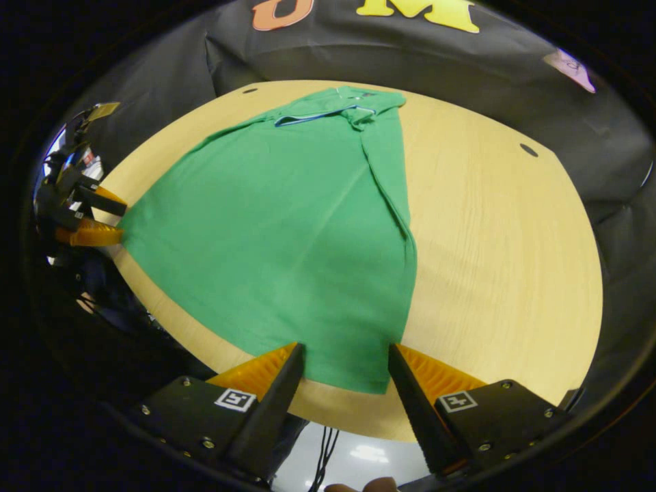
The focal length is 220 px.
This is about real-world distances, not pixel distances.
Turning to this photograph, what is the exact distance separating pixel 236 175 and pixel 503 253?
0.321 metres

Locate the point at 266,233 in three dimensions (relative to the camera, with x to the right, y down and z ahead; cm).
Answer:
(-5.7, -1.3, 19.7)

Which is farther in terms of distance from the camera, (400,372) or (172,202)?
(172,202)

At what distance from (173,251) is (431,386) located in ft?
0.847

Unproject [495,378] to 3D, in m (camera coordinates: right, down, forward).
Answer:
(0.135, 0.125, 0.108)

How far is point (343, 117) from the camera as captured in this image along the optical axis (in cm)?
31.5

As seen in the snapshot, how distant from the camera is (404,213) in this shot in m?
0.198

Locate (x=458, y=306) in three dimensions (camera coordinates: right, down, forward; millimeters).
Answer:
(104, 55, 148)

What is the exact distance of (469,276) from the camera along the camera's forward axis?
161 mm

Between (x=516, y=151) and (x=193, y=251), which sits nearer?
(x=193, y=251)

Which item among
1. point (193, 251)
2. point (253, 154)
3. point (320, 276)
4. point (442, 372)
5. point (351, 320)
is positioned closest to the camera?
point (442, 372)

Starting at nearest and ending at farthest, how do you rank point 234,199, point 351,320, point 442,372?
point 442,372
point 351,320
point 234,199

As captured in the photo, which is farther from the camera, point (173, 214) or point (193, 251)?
point (173, 214)

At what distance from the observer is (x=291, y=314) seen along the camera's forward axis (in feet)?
0.513

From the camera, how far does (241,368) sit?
0.100 metres

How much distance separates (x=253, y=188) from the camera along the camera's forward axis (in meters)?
0.231

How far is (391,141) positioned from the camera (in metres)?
0.270

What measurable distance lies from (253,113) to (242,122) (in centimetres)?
7.2

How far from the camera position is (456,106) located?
15.98 inches

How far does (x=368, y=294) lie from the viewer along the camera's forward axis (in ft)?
0.522

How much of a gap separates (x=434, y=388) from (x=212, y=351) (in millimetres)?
166

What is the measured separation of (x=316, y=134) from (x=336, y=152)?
0.221 ft

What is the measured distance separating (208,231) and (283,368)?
0.170 meters
